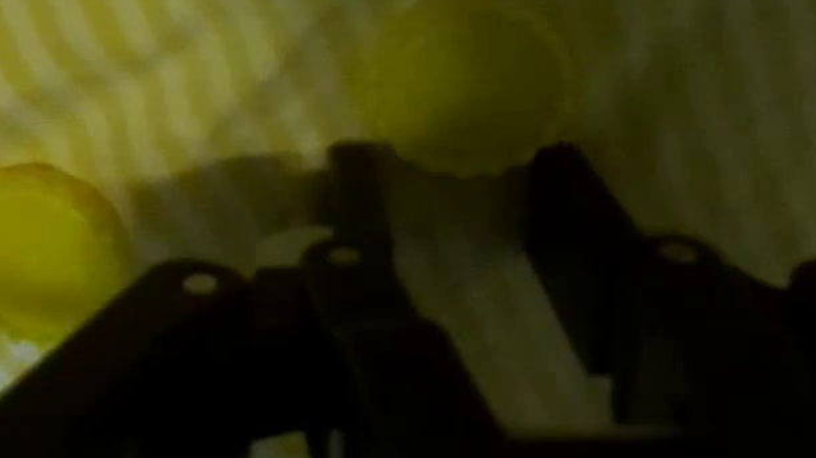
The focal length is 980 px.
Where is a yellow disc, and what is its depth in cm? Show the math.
Position in the image: (465, 74)
Edges: (370, 52), (566, 117)
Apparent size = sqrt((566 - 370)**2 + (117 - 52)**2) = 206 px
Actual size ~ 3.2 cm
Distance = focal length * actual size / apparent size = 980 * 3.2 / 206 = 15.2 cm
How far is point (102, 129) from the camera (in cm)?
16.0
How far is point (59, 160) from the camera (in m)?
0.16
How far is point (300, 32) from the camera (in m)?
0.15
